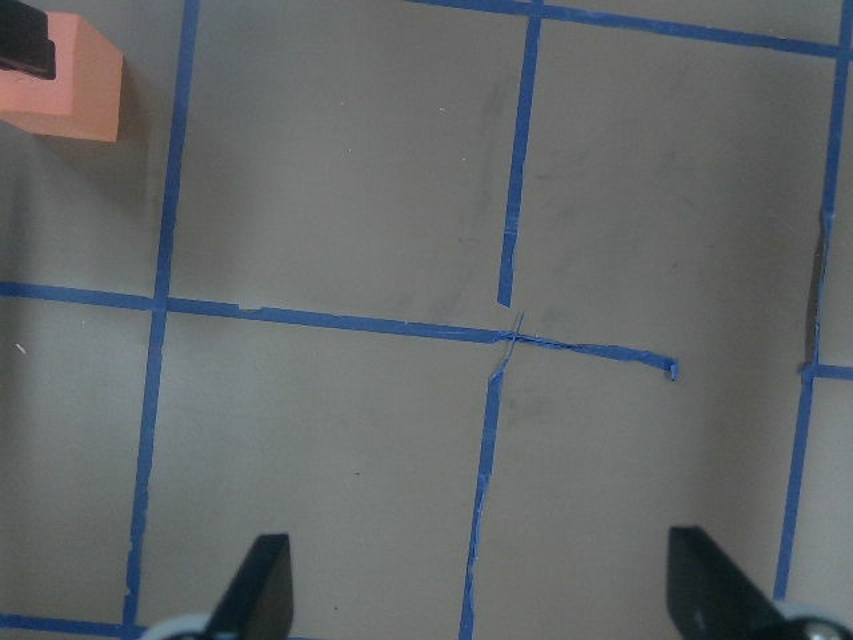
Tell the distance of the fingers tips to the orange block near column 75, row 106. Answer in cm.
36.9 cm, roughly.
